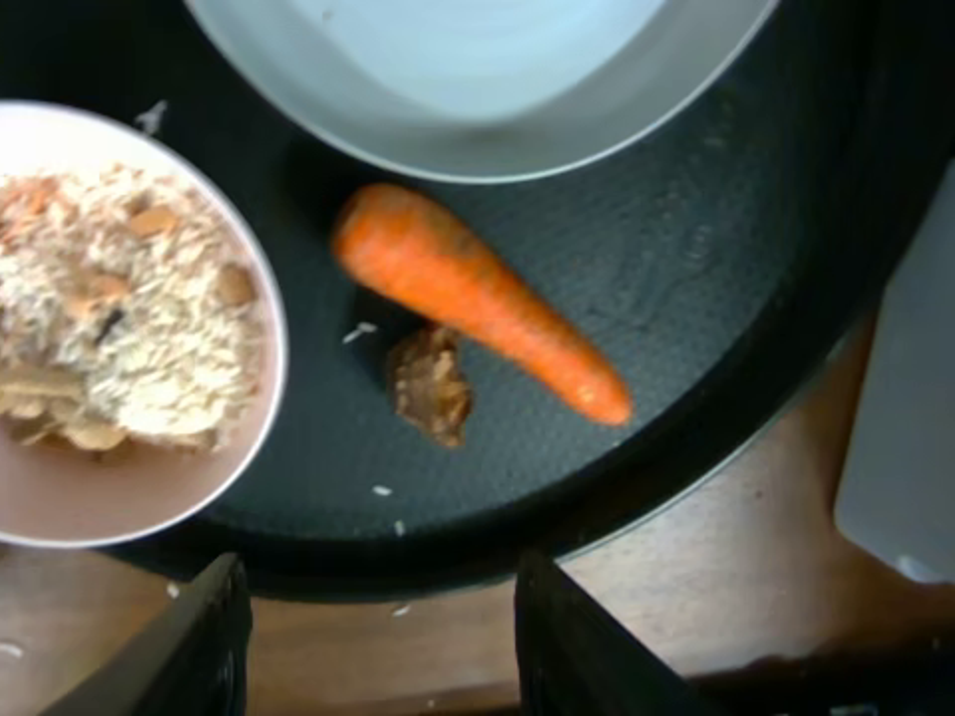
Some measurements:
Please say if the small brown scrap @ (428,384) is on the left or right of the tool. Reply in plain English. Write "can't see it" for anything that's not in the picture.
Right!

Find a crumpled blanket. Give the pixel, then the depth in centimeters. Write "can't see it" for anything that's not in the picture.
can't see it

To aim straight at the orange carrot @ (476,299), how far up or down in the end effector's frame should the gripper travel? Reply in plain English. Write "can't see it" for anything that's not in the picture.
Just 0.2 centimeters up.

